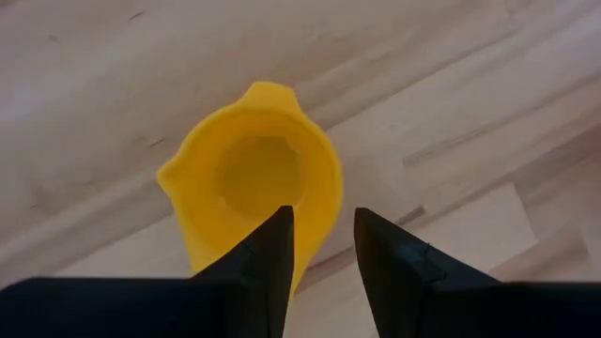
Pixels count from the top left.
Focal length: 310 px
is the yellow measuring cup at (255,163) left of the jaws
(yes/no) yes
